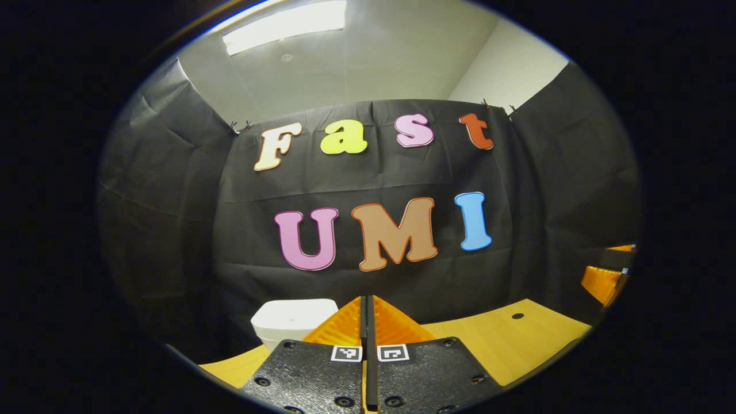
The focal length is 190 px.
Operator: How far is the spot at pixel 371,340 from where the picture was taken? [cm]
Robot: 7.7
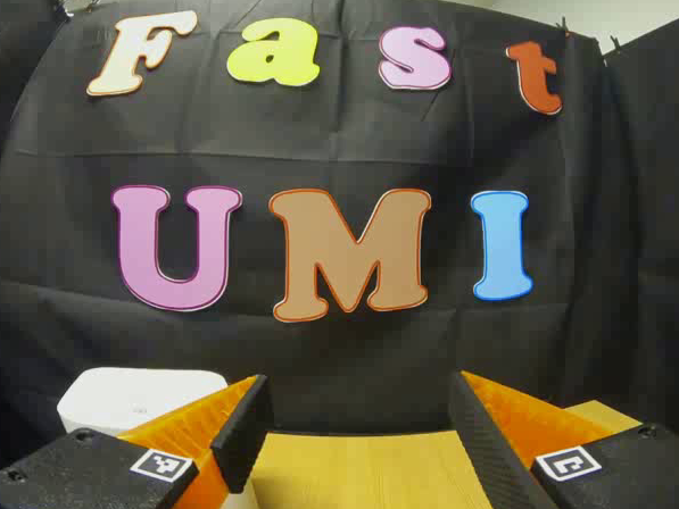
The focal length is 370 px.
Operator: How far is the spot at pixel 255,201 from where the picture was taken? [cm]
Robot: 68.8
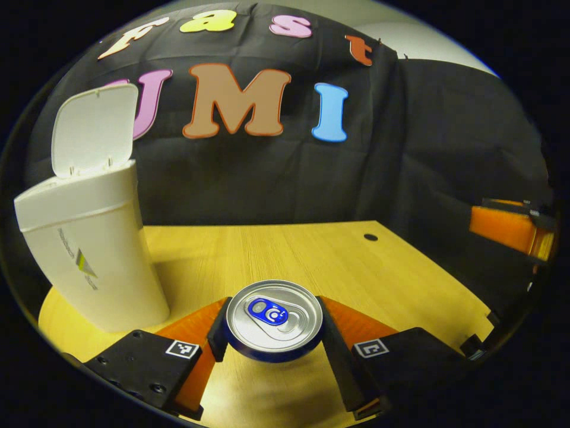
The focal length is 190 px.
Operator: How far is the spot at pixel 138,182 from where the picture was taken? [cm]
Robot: 47.4
